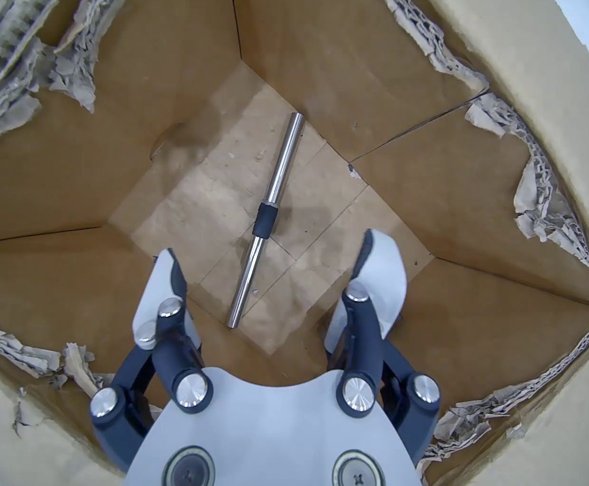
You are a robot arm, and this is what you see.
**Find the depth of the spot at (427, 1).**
3.1 inches.

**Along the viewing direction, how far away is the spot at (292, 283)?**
Approximately 9.8 inches.

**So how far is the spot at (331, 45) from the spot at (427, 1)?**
The distance is about 2.2 inches.

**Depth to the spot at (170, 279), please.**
The camera is 3.7 inches from the spot at (170, 279).

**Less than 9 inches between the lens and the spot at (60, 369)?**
yes

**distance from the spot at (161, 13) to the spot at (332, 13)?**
Around 3.5 inches.

